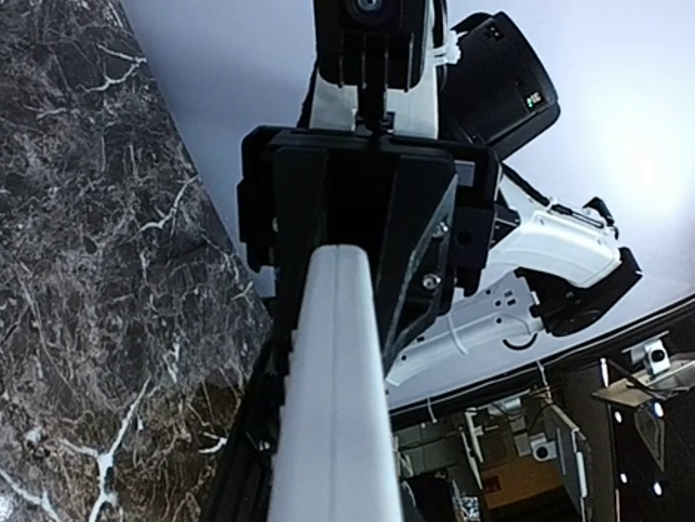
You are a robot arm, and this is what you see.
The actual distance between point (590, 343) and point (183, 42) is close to 816 mm.
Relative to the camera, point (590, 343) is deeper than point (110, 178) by 363 mm.
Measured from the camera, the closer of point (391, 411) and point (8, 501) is point (8, 501).
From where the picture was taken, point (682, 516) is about 3822 mm away.
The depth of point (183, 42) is 659 mm.
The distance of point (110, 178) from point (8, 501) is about 314 mm.
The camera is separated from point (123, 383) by 373 mm.
